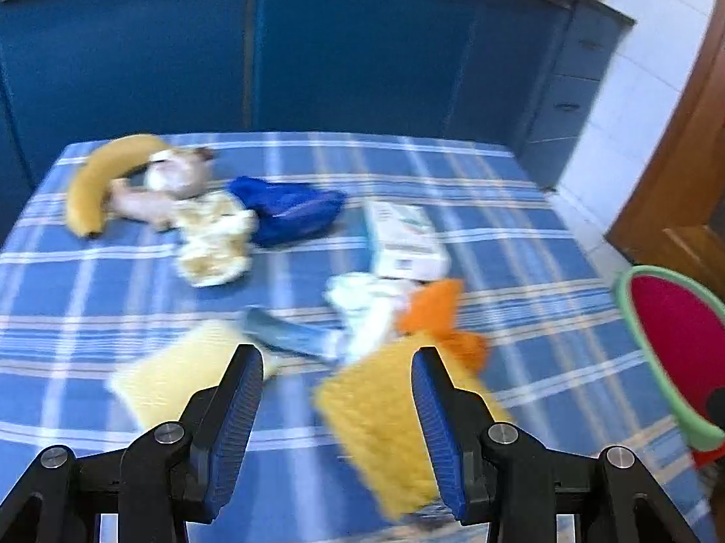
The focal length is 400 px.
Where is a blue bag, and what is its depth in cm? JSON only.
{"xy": [291, 209], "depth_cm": 30.2}
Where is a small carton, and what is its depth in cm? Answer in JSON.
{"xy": [402, 235], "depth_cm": 28.8}
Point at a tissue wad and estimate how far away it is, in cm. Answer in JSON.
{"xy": [212, 241], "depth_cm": 25.6}
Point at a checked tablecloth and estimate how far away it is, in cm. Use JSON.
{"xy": [42, 328], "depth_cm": 22.5}
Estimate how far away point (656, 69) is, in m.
0.931
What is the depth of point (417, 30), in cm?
67.0
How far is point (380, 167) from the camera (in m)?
0.410
